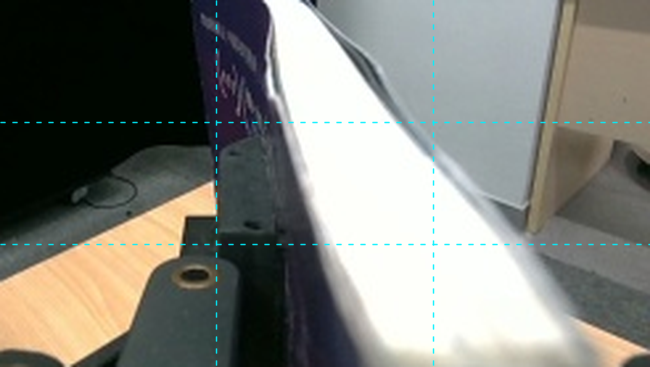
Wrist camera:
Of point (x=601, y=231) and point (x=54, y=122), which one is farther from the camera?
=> point (x=601, y=231)
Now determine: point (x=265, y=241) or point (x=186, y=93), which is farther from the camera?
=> point (x=186, y=93)
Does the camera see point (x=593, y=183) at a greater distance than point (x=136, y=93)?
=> yes
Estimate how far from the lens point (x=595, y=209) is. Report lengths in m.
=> 1.79
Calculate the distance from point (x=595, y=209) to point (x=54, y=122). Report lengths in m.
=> 1.55
